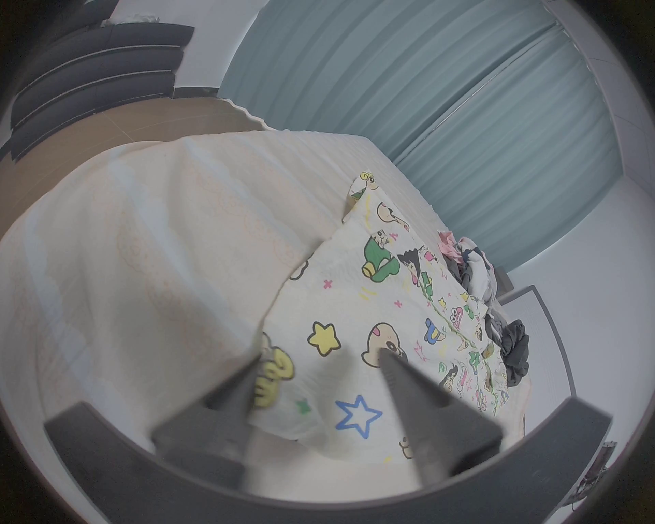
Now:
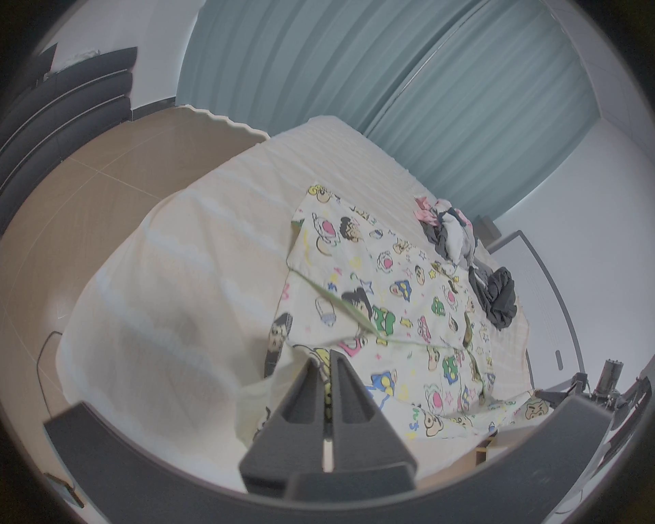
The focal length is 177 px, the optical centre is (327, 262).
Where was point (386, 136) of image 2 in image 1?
[414, 169]
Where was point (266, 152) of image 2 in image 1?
[293, 137]
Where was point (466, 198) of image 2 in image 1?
[485, 245]
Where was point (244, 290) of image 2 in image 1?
[192, 269]
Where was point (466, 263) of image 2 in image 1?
[485, 309]
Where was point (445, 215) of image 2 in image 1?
[472, 253]
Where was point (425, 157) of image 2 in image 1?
[450, 197]
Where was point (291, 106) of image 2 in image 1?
[327, 122]
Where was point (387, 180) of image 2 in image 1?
[413, 207]
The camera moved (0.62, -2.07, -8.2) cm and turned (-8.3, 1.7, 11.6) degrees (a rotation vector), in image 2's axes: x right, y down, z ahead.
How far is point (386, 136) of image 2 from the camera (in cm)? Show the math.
In image 1: (414, 169)
Lens distortion: too large to triangulate
Depth: about 114.5 cm
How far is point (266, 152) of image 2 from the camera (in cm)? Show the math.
In image 1: (293, 137)
Lens distortion: too large to triangulate
Depth: about 33.1 cm
